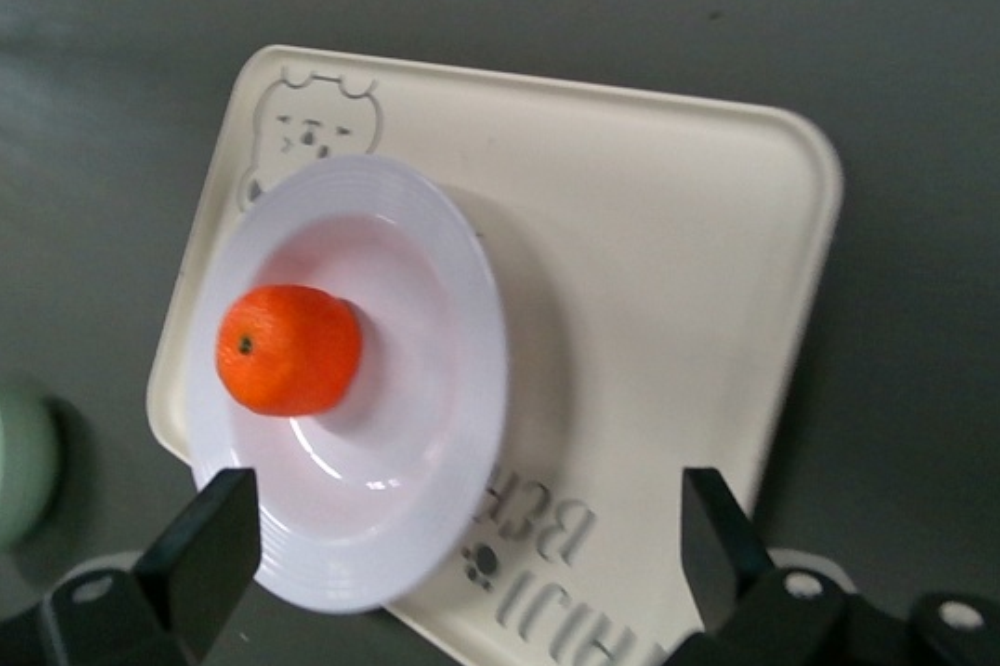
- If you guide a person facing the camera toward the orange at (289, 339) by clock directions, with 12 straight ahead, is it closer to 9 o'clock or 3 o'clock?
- 3 o'clock
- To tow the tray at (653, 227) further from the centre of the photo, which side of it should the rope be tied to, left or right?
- right
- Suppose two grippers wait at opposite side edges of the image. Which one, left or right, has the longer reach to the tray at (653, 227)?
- left
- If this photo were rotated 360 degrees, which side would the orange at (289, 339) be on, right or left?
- left
